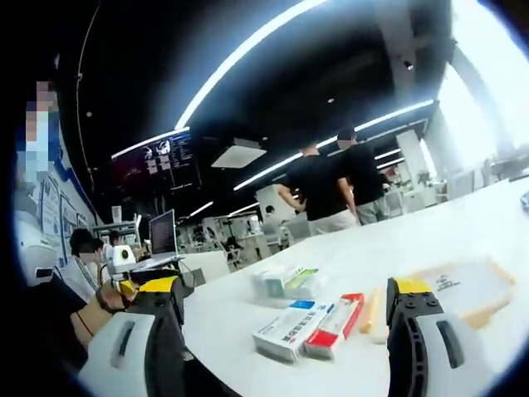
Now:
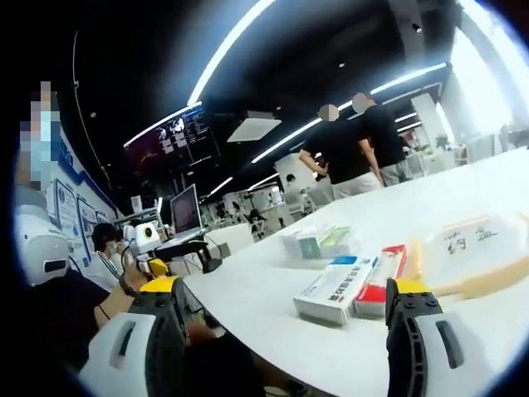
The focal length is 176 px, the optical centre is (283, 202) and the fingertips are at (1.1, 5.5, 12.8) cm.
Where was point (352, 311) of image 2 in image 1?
[302, 352]
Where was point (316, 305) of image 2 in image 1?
[270, 343]
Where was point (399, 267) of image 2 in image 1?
[352, 316]
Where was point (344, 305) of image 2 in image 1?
[294, 346]
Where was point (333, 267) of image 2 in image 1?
[291, 310]
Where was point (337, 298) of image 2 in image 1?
[289, 339]
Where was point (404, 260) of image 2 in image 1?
[359, 308]
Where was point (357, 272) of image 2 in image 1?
[312, 317]
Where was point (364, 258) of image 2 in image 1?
[321, 304]
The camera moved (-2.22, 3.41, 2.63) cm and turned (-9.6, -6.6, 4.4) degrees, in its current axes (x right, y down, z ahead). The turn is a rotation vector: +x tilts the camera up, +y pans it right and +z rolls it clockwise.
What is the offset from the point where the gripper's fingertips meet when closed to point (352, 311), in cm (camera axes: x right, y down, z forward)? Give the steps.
Match in image 1: (302, 352)
Lens distortion: too large to triangulate
Depth by eye ≈ 17.3 cm
Right of the camera ≈ 8.4 cm
Down from the camera ≈ 13.4 cm
From the fingertips = (right, down, depth) - fingertips = (8.4, 13.4, 17.3) - (1.1, 5.5, 12.8) = (7.3, 7.9, 4.5) cm
If I closed now, would that point be between the fingertips? no
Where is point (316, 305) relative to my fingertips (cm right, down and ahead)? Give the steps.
Match in image 1: (270, 343)
Lens distortion: too large to triangulate
Depth by eye ≈ 19.3 cm
Right of the camera ≈ 4.2 cm
Down from the camera ≈ 13.0 cm
From the fingertips = (right, down, depth) - fingertips = (4.2, 13.0, 19.3) - (1.1, 5.5, 12.8) = (3.1, 7.5, 6.5) cm
If I closed now, would that point be between the fingertips? no
